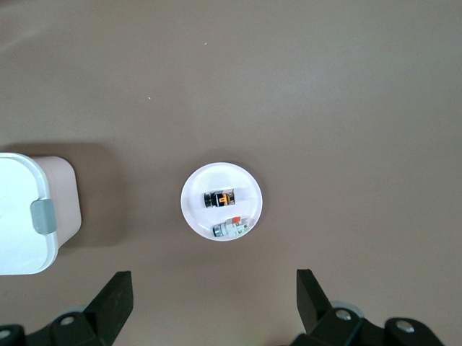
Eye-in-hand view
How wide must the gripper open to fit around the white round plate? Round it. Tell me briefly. Approximately 18 cm.
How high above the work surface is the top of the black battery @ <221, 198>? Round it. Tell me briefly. Its top is 3 cm up.
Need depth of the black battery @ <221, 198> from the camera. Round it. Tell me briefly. About 61 cm from the camera.
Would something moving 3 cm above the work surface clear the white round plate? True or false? true
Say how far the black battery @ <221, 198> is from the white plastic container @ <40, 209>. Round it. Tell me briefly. It comes to 34 cm.
